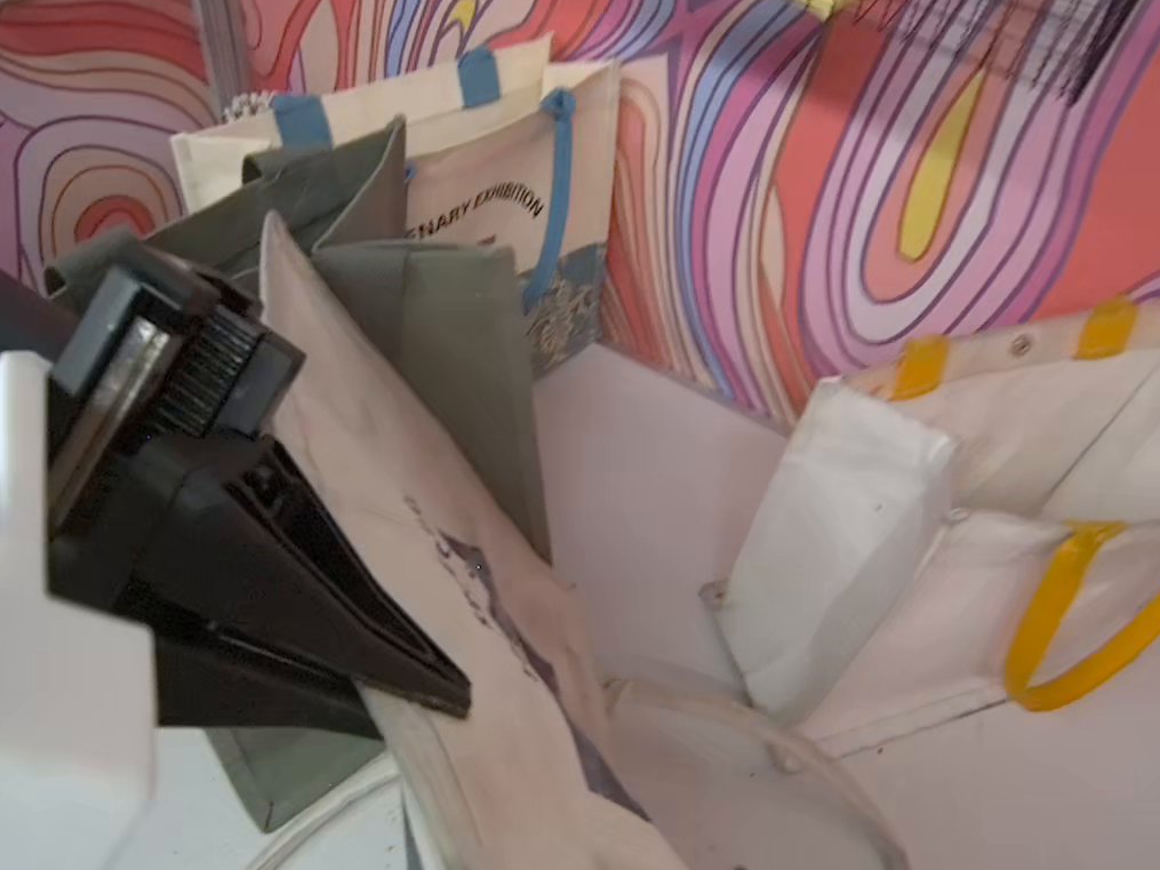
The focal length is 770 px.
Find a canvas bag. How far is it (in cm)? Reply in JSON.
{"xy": [1092, 424], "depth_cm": 56.9}
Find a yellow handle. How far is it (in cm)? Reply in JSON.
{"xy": [1046, 695], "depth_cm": 50.8}
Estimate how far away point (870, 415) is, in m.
0.440
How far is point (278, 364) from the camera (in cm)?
18.4
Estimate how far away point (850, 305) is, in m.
0.684
